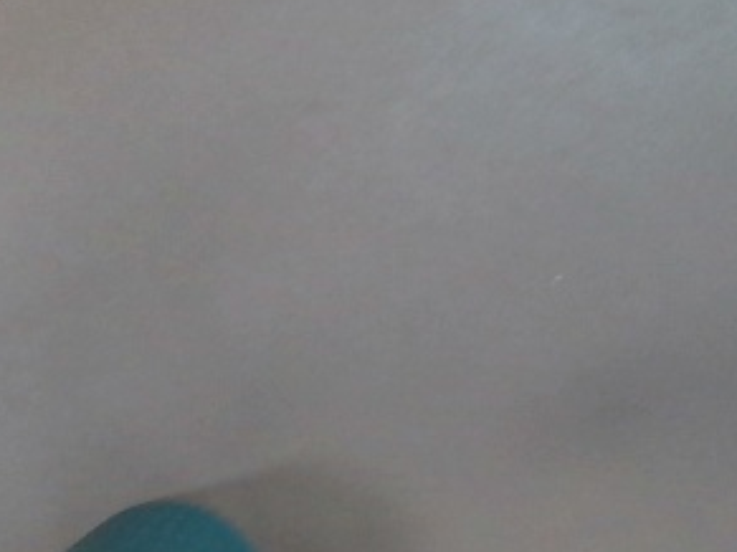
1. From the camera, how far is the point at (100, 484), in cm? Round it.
35 centimeters
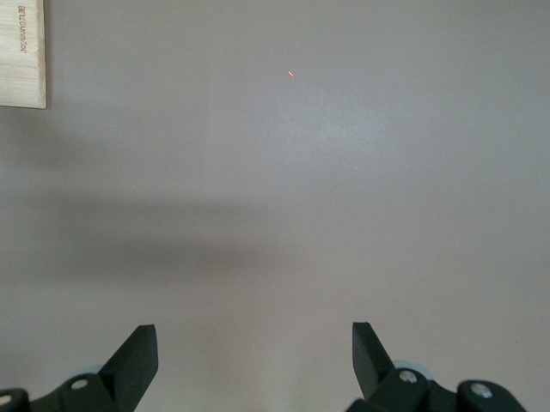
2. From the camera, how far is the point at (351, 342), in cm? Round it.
63 centimeters
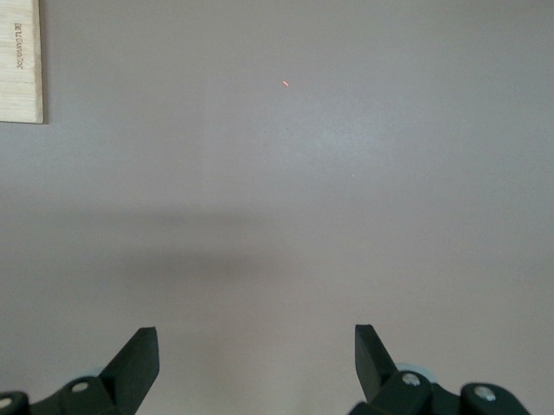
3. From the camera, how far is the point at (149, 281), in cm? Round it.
61 centimeters
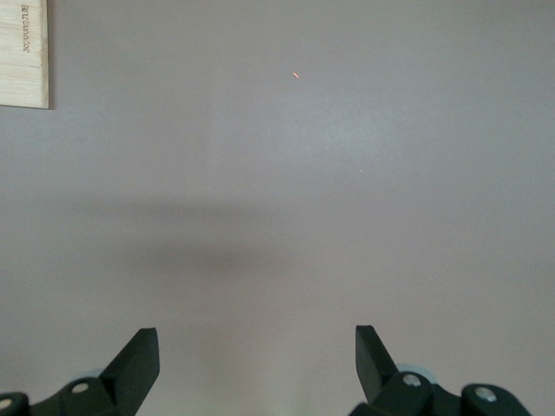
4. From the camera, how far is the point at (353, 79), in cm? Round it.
56 centimeters
